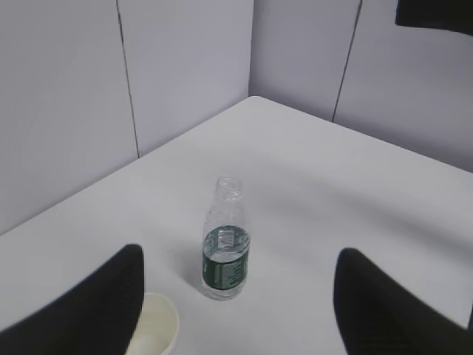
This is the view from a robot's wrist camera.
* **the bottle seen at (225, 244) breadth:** 5.6 cm.
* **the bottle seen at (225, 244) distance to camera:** 43.3 cm.
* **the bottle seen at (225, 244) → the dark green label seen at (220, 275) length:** 4.2 cm.
